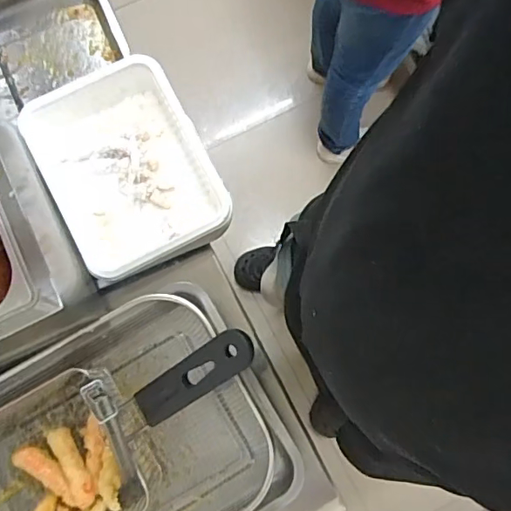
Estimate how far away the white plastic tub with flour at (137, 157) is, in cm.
66.5
